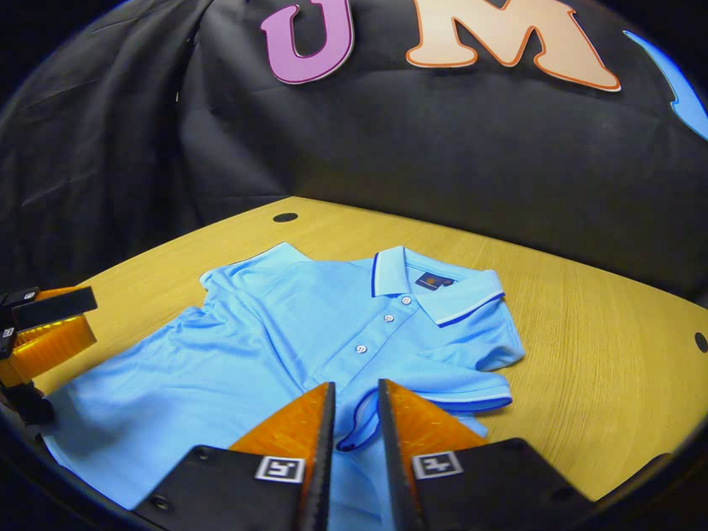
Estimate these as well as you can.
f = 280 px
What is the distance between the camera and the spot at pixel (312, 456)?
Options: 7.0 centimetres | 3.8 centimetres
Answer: 7.0 centimetres
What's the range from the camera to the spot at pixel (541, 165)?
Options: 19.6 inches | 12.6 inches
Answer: 12.6 inches
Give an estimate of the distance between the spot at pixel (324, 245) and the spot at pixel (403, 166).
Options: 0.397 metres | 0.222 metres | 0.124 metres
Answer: 0.222 metres
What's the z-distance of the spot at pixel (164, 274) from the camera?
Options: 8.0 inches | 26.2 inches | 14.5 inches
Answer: 14.5 inches
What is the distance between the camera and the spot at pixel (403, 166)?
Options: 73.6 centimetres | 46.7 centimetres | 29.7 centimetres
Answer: 46.7 centimetres
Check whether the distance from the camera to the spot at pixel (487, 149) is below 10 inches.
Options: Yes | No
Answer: No
